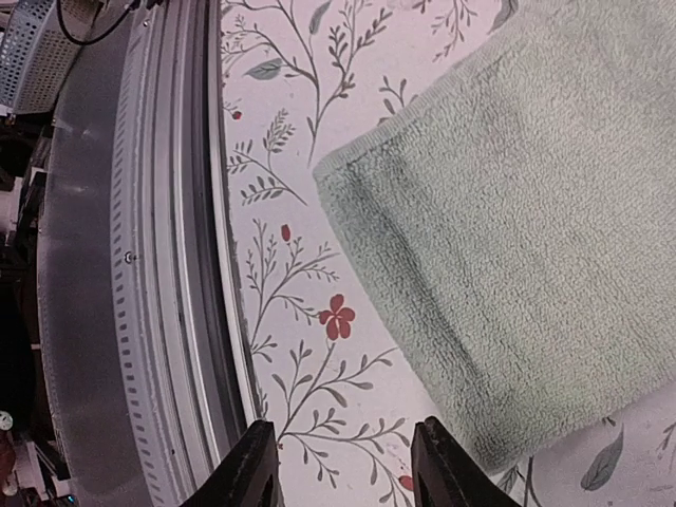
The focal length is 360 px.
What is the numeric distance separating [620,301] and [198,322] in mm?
218

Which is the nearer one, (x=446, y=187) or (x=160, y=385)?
(x=446, y=187)

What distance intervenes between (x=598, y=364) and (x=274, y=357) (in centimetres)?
14.1

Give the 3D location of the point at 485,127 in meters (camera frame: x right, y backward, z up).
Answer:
(0.051, -0.113, 0.043)

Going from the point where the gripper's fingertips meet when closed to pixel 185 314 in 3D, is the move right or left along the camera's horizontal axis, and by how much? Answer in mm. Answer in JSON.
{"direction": "left", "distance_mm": 100}

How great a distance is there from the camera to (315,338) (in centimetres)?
15.9

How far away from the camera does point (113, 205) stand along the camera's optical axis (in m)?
0.292

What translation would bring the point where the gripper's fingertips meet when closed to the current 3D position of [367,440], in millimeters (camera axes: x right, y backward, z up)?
(10, -47, -30)

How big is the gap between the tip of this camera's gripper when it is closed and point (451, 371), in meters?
0.046

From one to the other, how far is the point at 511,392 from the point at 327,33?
188 mm

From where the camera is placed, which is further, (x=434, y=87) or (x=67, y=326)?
(x=67, y=326)

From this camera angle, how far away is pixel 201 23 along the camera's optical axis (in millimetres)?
248

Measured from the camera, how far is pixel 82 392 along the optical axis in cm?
33.7

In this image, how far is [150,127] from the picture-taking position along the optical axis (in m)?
0.268

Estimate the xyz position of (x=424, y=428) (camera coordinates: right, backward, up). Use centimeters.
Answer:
(2.3, -8.6, -4.7)

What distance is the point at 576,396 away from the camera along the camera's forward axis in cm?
9.0

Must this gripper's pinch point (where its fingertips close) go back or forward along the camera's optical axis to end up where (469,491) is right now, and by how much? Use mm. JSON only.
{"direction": "back", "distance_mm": 37}

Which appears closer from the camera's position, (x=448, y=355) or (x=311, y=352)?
(x=448, y=355)

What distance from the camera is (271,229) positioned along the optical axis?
0.178 m

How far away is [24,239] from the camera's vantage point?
0.670 m

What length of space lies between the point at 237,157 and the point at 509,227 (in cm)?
15.3

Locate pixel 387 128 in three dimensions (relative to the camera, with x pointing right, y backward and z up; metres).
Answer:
(0.018, -0.131, 0.047)

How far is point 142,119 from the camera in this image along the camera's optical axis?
274 mm

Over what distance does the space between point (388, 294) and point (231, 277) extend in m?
0.097

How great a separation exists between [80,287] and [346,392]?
35.8 cm

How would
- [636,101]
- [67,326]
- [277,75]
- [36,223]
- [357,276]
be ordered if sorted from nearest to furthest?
[636,101] → [357,276] → [277,75] → [67,326] → [36,223]

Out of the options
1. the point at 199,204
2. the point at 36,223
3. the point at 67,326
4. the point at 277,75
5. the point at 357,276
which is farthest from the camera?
the point at 36,223
